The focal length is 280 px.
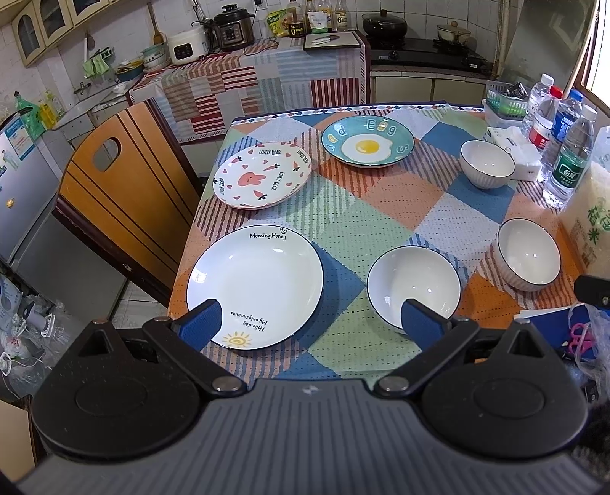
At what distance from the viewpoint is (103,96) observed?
4.586 ft

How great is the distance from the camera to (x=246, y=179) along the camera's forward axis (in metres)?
0.564

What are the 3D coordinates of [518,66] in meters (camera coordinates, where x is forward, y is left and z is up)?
(0.768, -0.869, 0.698)

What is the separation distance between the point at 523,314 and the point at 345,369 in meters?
0.271

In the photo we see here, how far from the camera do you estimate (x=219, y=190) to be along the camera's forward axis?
0.529 meters

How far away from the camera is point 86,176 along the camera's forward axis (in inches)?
17.62

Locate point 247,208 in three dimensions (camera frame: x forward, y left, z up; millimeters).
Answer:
(481, 104, 46)

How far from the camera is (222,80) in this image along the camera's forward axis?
1273mm

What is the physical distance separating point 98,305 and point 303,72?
160.3 cm

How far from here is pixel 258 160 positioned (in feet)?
1.947

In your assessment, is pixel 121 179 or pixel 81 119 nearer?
pixel 121 179

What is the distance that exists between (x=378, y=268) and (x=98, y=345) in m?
0.321

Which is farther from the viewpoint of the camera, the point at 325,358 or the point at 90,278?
the point at 90,278

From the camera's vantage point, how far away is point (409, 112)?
0.679 meters

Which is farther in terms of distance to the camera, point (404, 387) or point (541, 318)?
point (541, 318)

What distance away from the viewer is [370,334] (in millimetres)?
348

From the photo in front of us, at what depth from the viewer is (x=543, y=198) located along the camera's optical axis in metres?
0.441

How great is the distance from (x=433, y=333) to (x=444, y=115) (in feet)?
2.424

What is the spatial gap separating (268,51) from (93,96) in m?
1.493

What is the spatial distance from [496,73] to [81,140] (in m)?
2.563

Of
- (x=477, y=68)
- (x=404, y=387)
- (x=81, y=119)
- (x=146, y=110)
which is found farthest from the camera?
(x=81, y=119)

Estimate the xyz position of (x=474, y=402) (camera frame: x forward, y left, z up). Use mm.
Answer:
(48, -38, -38)

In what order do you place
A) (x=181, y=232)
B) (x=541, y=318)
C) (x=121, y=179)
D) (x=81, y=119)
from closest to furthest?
(x=541, y=318) < (x=121, y=179) < (x=181, y=232) < (x=81, y=119)
